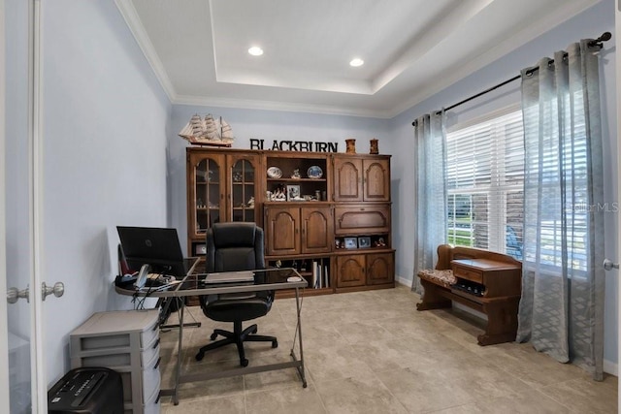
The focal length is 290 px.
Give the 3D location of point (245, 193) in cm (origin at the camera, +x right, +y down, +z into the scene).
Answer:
(-87, -18, 397)

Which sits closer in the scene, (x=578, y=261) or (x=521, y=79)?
(x=578, y=261)

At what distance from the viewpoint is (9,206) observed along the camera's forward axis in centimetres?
102

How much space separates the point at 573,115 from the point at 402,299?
2627 mm

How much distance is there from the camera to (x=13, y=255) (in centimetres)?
106

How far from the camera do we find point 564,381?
2016 mm

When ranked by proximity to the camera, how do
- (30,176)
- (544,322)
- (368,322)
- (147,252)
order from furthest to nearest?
(368,322), (544,322), (147,252), (30,176)

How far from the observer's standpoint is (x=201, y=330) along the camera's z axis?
9.57 ft

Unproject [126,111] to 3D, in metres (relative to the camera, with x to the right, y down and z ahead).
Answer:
(-1.45, -0.75, 2.31)

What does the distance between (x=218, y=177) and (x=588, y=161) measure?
3.64 m

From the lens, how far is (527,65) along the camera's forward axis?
2686mm

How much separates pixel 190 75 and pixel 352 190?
8.30ft

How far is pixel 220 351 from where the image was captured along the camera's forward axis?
97.9 inches

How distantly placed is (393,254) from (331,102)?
8.05 feet

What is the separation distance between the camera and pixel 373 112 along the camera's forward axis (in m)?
4.79

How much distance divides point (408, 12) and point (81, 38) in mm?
2504

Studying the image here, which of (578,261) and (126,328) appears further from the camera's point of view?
(578,261)

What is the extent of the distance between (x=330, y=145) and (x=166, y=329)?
320cm

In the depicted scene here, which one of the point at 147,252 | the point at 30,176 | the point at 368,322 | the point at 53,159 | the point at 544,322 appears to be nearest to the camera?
the point at 30,176

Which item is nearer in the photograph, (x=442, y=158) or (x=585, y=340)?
(x=585, y=340)

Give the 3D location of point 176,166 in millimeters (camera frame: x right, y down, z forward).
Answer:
(-1844, -559, 4027)

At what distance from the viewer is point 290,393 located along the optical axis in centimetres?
193

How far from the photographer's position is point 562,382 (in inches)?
79.0
